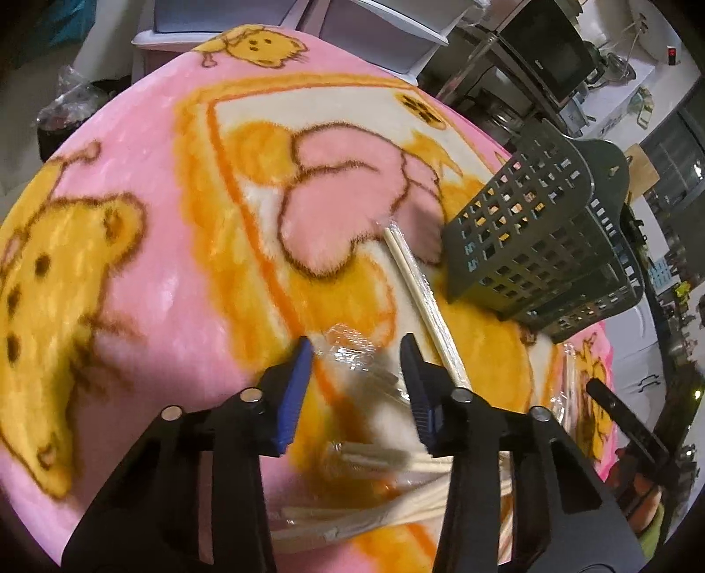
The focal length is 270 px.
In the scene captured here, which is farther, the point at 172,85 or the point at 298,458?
the point at 172,85

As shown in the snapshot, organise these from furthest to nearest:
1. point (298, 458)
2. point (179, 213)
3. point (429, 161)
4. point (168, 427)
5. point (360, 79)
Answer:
1. point (360, 79)
2. point (429, 161)
3. point (179, 213)
4. point (298, 458)
5. point (168, 427)

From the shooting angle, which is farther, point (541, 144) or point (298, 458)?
point (541, 144)

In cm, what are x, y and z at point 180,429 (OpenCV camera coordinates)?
(-4.9, 4.3, 5.8)

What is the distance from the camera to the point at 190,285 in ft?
0.344

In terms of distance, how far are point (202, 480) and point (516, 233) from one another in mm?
191

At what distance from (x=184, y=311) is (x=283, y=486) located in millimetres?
83

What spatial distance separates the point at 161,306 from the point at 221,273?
0.032 meters

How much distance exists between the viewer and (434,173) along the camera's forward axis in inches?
9.60

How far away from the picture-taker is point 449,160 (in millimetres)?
280

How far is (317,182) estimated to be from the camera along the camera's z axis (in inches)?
6.54

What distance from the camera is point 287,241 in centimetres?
13.7

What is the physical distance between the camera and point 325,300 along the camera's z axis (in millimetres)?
131

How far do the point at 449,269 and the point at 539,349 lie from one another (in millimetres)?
128

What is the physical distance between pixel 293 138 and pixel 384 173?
2.99 inches

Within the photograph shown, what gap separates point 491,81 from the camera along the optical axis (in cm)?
93.9

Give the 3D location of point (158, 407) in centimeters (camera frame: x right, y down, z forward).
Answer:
(-7.5, 4.9, 7.7)

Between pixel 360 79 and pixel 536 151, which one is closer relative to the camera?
pixel 536 151

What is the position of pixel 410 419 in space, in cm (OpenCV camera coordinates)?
(2.9, 6.9, 12.1)

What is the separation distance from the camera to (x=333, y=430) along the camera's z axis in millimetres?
104

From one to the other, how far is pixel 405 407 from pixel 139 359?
0.124 m

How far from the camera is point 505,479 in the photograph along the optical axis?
0.121 metres

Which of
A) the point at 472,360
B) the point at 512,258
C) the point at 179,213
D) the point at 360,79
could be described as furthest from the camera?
the point at 360,79
